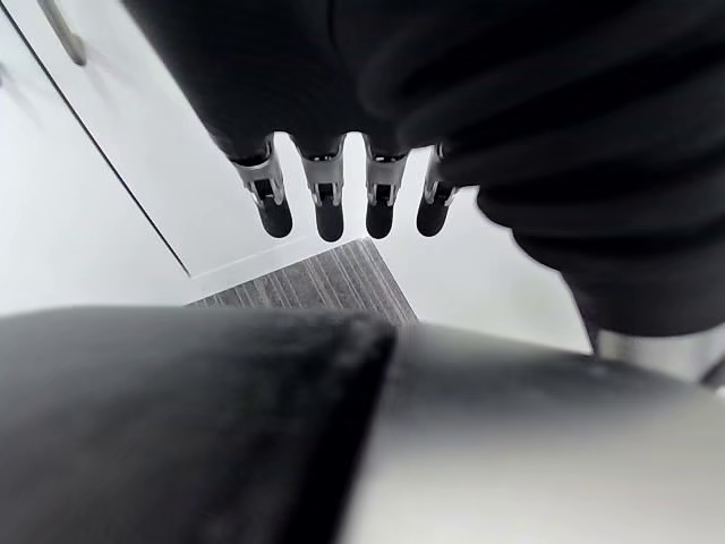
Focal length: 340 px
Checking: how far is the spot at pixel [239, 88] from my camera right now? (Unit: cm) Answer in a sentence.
The camera is separated from the spot at pixel [239, 88] by 6.4 cm.
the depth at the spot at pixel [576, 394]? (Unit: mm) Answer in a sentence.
The spot at pixel [576, 394] appears at a camera distance of 100 mm.
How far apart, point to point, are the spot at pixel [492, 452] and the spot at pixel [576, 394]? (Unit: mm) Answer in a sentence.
The distance of the spot at pixel [492, 452] from the spot at pixel [576, 394] is about 30 mm.
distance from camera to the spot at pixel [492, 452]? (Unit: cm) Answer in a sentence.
Measured from the camera, the spot at pixel [492, 452] is 9.5 cm away.
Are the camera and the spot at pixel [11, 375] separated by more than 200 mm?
No
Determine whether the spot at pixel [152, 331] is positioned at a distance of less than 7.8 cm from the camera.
No
